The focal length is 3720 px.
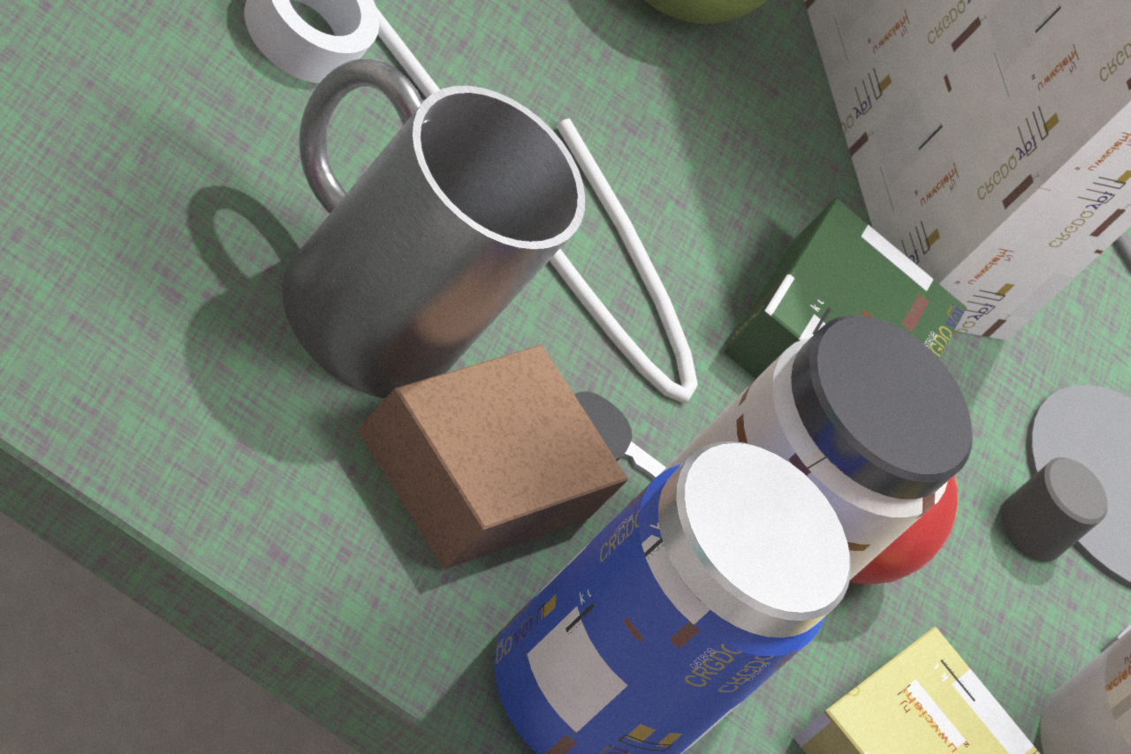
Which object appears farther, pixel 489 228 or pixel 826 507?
pixel 489 228

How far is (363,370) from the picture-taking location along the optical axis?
1.311m

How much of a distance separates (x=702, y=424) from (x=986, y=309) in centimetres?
16.5

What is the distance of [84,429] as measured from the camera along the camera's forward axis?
1.241m

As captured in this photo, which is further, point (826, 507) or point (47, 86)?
point (47, 86)

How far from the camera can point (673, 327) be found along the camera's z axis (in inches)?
55.92

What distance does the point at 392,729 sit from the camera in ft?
4.107

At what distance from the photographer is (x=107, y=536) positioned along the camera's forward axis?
1.232 metres

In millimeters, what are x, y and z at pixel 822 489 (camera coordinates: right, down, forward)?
(87, 38, 1259)

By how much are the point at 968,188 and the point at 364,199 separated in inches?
11.85

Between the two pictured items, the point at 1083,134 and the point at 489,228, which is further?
the point at 1083,134

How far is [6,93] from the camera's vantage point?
4.294 feet

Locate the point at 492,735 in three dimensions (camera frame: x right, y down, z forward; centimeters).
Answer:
(-2.5, 12.2, 126.2)

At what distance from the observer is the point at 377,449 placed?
4.272ft

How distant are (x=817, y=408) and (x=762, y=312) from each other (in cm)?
17.1

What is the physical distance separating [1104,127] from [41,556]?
785 millimetres

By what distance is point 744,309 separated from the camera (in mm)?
1457
